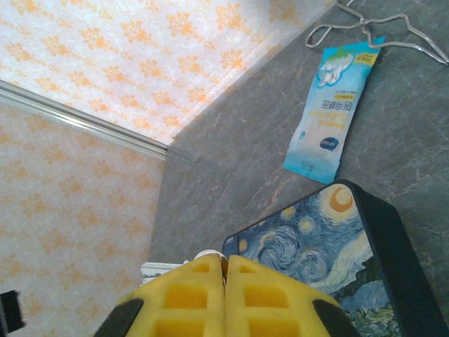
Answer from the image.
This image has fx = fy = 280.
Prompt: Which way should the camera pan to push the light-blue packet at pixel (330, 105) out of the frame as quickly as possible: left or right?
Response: Left

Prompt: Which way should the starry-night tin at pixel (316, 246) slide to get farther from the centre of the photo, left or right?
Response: Right

